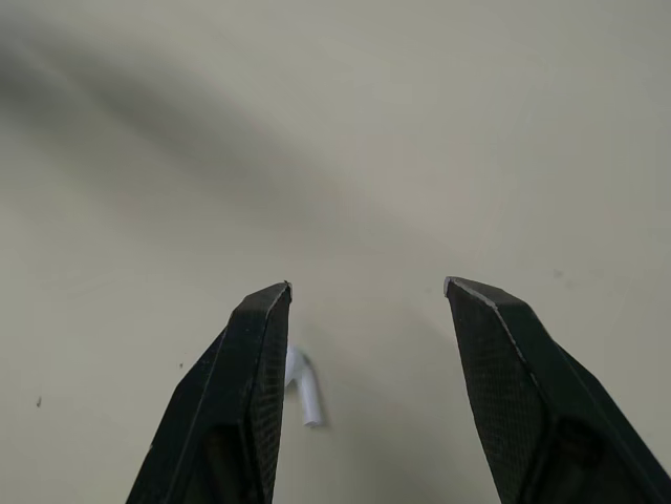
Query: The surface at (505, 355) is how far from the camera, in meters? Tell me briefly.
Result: Around 0.070m.
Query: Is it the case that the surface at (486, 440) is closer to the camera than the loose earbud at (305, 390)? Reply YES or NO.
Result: YES
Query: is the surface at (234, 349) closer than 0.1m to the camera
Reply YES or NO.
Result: YES
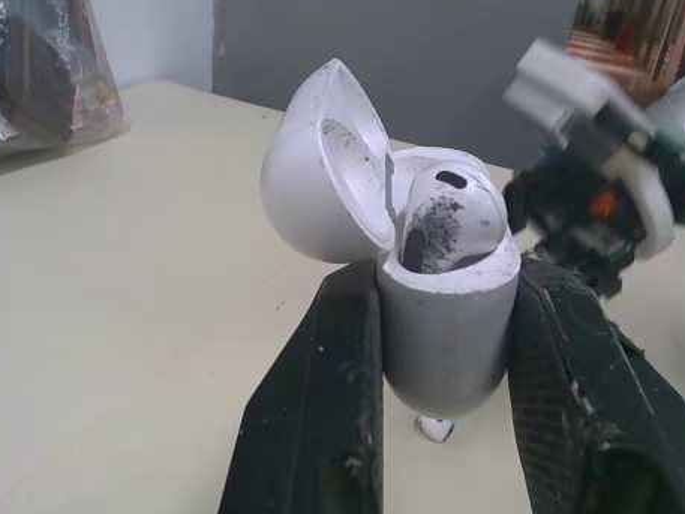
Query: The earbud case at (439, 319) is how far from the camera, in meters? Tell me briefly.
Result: Around 0.077m.
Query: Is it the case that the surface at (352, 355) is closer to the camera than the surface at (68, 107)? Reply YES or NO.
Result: YES
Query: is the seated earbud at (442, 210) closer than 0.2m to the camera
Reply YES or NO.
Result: YES
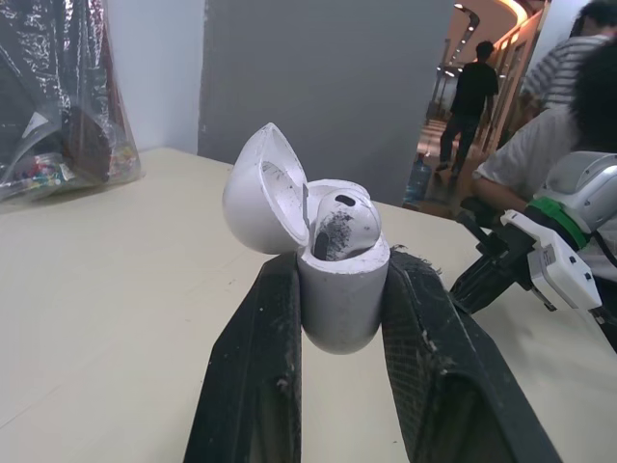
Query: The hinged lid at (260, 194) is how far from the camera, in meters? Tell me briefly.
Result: Around 0.078m.
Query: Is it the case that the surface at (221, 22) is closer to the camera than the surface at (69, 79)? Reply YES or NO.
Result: NO
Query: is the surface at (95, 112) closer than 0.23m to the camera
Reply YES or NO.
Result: NO
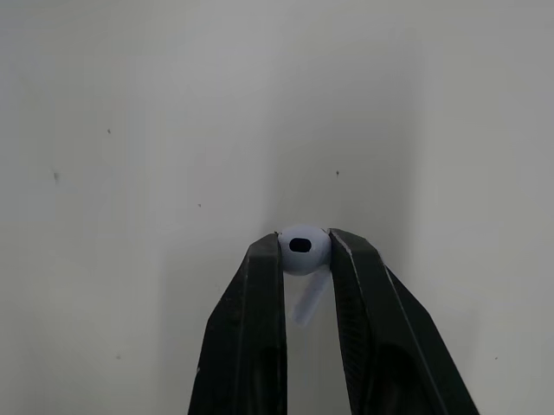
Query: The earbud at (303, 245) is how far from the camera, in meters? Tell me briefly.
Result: Around 0.097m.
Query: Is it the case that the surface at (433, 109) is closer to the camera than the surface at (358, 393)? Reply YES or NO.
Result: NO
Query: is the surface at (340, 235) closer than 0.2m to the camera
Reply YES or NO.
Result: YES
